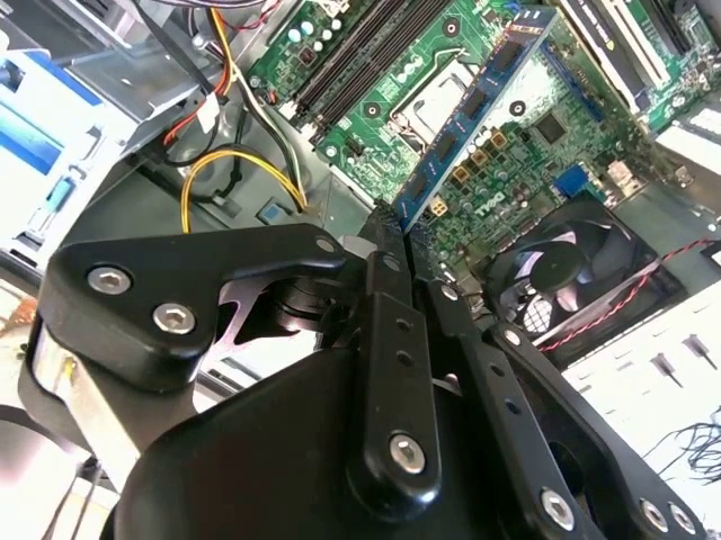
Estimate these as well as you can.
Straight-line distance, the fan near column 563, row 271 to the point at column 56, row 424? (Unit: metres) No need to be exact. 0.26 m
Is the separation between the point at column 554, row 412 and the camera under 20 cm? yes
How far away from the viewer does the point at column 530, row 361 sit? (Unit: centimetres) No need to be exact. 11 cm
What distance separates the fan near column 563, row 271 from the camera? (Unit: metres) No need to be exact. 0.27 m
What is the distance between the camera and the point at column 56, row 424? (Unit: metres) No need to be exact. 0.08 m
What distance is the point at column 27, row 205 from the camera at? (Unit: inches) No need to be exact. 8 in
